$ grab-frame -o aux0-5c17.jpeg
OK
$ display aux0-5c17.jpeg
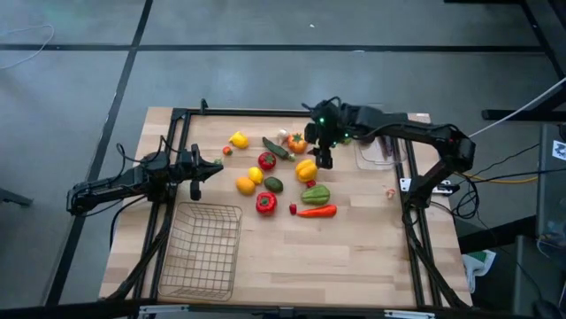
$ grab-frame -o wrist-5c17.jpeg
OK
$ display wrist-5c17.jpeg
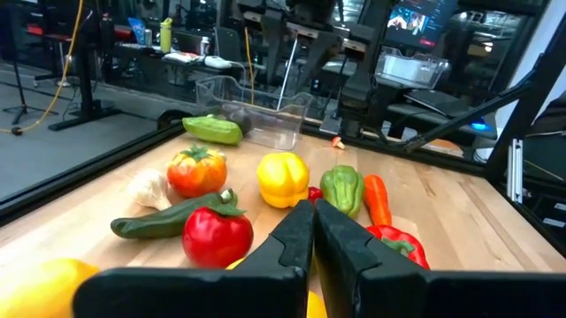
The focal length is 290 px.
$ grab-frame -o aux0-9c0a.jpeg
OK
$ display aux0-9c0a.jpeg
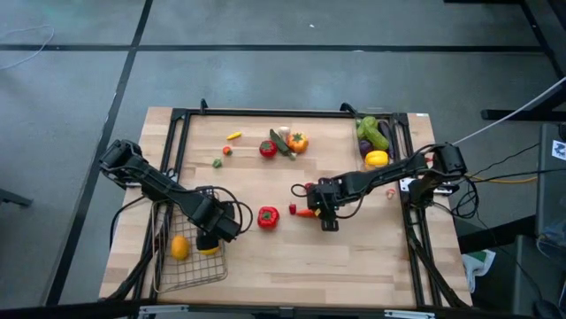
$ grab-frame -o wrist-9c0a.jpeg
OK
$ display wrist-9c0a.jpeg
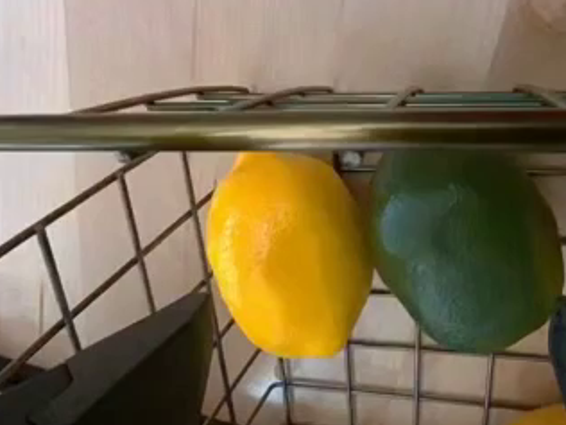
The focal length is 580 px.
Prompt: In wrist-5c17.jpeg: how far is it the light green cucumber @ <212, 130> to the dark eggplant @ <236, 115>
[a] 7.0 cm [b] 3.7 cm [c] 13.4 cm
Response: [a]

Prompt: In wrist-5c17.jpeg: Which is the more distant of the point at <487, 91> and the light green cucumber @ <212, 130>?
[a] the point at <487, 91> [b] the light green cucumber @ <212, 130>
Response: [a]

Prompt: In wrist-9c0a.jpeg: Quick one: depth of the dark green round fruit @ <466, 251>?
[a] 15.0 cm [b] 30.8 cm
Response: [a]

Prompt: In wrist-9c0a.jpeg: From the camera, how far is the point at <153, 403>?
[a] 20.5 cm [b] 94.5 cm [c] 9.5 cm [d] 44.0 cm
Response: [c]

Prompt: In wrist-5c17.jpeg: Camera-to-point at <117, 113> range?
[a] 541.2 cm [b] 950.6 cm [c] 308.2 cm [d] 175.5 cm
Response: [c]

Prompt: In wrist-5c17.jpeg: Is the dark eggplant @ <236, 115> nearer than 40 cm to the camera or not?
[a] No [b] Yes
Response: [a]

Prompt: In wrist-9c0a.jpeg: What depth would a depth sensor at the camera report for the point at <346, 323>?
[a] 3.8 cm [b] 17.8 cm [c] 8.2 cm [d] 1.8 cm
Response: [b]

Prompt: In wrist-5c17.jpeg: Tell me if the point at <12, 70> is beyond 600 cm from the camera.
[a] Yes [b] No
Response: [b]

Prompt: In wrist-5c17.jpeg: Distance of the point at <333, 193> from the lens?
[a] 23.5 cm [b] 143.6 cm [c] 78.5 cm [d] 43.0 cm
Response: [d]

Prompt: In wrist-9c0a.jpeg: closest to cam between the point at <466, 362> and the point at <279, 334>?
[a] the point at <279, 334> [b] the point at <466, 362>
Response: [a]

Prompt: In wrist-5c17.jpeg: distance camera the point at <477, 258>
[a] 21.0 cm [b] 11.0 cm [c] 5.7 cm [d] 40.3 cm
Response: [d]

